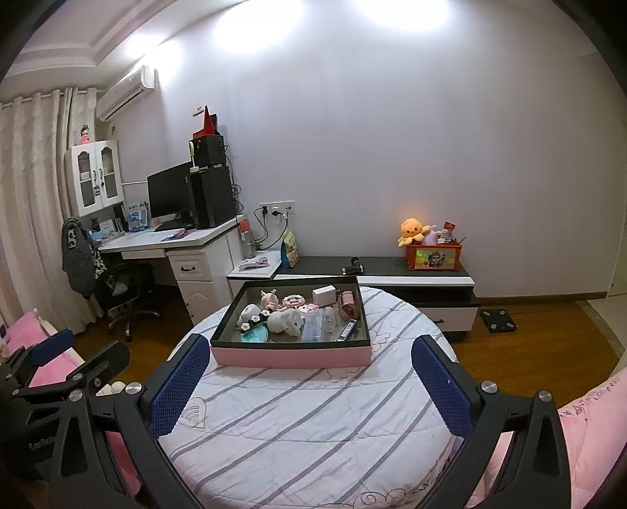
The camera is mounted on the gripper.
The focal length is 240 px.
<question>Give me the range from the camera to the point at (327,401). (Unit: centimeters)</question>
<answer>32.5 centimetres</answer>
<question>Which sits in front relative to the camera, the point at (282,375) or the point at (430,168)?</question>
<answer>the point at (282,375)</answer>
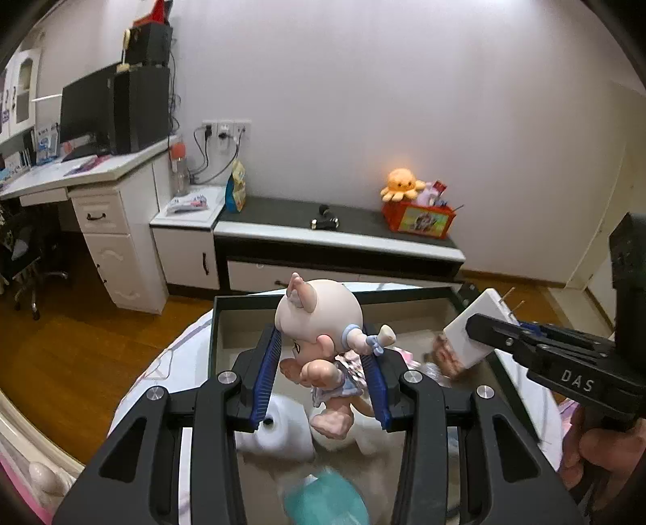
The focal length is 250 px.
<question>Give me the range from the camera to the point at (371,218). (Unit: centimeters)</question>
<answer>122.8 centimetres</answer>
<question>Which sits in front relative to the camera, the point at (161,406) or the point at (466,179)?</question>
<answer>the point at (161,406)</answer>
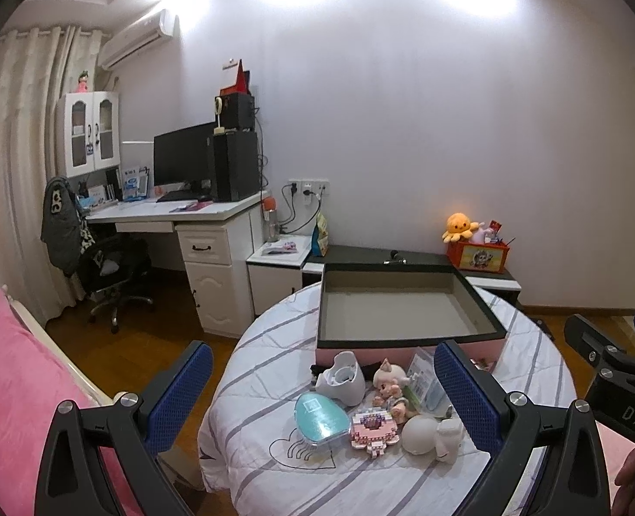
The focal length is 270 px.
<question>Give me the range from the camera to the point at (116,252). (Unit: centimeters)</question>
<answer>141.1 centimetres</answer>
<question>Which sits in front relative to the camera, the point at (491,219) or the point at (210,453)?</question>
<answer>the point at (210,453)</answer>
